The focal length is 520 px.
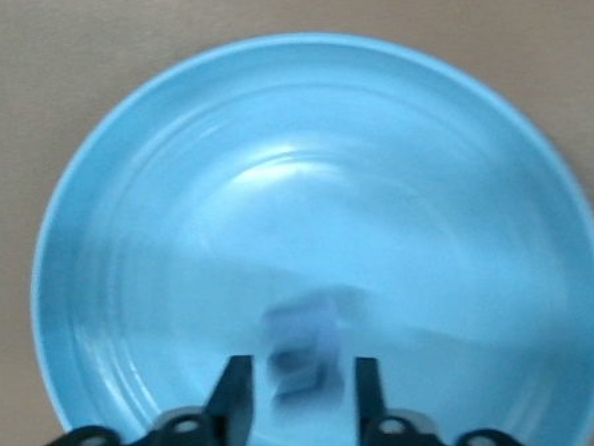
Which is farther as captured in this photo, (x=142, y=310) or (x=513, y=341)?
(x=142, y=310)

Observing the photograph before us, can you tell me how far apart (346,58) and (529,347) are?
11.9 cm

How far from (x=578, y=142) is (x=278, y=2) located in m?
0.118

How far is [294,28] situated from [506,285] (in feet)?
0.389

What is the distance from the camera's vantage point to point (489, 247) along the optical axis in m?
0.178

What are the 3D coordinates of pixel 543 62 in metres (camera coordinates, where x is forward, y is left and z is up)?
(0.173, -0.086, 0.056)

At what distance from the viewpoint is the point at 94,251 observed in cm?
19.6

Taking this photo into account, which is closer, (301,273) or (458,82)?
(458,82)

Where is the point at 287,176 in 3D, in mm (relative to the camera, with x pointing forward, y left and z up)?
(189, 3, 17)

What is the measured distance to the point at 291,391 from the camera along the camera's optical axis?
0.665ft

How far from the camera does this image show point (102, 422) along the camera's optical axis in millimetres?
205

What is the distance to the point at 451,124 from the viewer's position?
166 millimetres

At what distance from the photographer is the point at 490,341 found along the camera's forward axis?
185 millimetres

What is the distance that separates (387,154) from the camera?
0.587 ft

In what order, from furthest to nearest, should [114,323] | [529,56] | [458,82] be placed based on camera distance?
[114,323] > [529,56] > [458,82]

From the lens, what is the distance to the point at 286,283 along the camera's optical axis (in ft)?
0.647

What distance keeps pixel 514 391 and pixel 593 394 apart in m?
0.027

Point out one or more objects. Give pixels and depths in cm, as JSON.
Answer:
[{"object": "blurred blue letter", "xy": [305, 351], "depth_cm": 20.1}]
